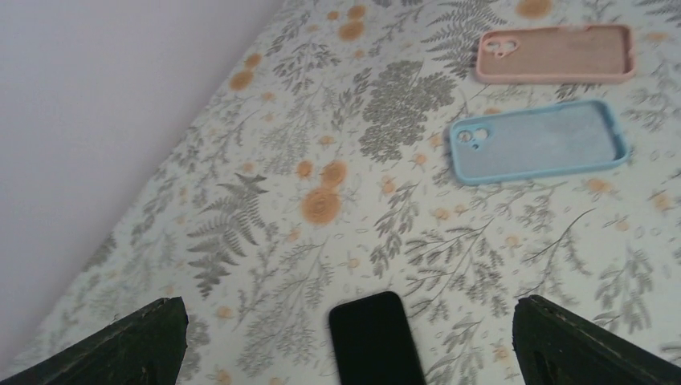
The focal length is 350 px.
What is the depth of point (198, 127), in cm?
50.8
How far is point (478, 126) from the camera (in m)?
0.38
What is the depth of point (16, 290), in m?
0.40
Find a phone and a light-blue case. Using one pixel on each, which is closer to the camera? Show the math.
Phone: at (374, 348), depth ≈ 30.1 cm
Light-blue case: at (559, 139), depth ≈ 34.4 cm
Comparison: 30.1 < 34.4
Closer to the camera: phone
